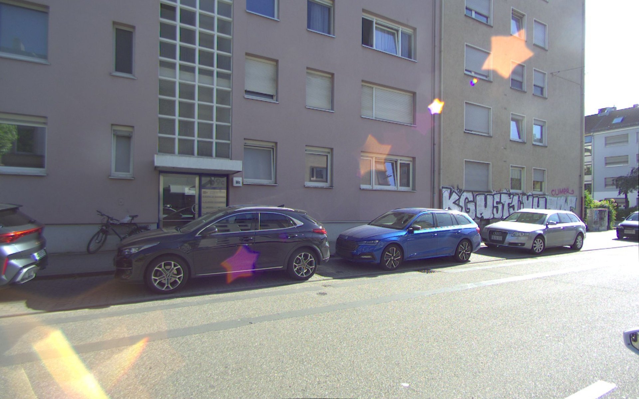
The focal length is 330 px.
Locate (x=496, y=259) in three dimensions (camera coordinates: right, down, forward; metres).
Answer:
(5.10, 1.62, 9.58)

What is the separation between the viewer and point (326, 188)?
485 inches

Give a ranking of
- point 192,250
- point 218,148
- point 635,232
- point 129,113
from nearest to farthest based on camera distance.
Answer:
1. point 192,250
2. point 129,113
3. point 218,148
4. point 635,232

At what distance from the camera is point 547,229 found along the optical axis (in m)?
11.6

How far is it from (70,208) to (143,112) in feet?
10.2

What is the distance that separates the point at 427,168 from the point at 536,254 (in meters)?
5.67

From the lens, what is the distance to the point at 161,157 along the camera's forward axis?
866cm

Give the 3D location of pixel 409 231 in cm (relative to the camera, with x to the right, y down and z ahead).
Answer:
(224, 74, 840)

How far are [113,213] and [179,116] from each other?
3.28 meters

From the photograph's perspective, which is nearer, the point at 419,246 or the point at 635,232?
the point at 419,246

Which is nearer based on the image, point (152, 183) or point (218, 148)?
point (152, 183)

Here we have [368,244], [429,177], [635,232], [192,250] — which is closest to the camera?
[192,250]

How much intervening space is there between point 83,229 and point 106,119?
115 inches

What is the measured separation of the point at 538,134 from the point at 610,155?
3867 cm

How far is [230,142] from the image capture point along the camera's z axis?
10.6 m

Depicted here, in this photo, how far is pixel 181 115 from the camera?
9932 mm

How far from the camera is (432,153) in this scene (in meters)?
14.8

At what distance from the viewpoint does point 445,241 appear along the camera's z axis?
9.07 m

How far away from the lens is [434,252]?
29.1ft

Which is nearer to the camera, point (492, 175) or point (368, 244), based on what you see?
point (368, 244)

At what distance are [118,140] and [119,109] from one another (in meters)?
0.86

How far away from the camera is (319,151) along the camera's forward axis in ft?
40.8

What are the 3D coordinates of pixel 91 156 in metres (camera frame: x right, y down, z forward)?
(-6.21, -1.17, 8.82)
